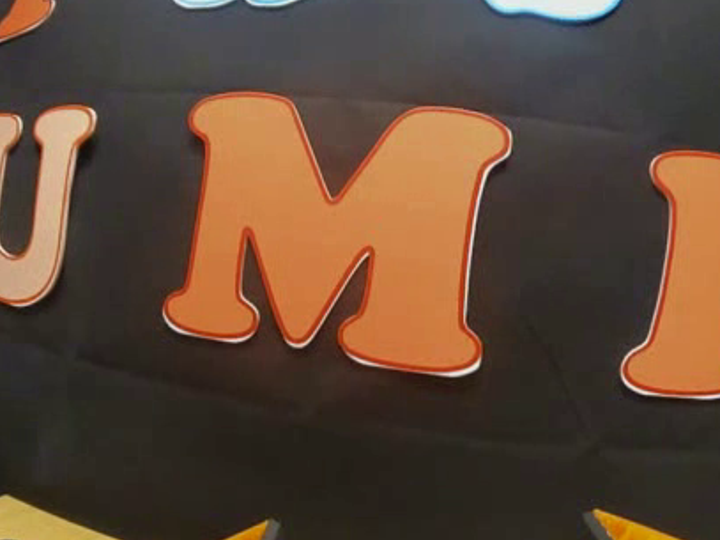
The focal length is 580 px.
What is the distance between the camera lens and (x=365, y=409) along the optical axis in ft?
1.906

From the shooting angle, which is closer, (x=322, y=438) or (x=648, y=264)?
(x=648, y=264)

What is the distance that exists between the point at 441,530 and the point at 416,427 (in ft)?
0.507

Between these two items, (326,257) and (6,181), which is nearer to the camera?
(326,257)

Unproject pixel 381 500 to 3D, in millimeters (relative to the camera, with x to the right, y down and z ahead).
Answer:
(20, 295, 592)

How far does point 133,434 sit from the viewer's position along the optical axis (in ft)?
2.154

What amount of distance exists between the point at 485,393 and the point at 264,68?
1.537 feet

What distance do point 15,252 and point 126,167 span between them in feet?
0.768

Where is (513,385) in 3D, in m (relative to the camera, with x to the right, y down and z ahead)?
(0.155, 0.132, 0.545)

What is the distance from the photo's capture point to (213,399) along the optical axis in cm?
62.1

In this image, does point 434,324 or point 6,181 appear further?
point 6,181

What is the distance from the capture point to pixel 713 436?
502 millimetres

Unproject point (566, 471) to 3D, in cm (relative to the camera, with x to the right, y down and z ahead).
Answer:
(21.9, 24.6, 54.2)

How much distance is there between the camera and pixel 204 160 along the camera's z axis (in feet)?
1.983

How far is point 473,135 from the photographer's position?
1.784ft

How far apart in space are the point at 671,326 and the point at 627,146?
0.704ft

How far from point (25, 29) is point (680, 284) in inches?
38.50

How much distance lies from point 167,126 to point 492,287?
422mm

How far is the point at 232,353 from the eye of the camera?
23.96 inches

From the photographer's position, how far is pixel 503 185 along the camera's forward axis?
540 mm

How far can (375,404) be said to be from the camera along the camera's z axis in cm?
57.8
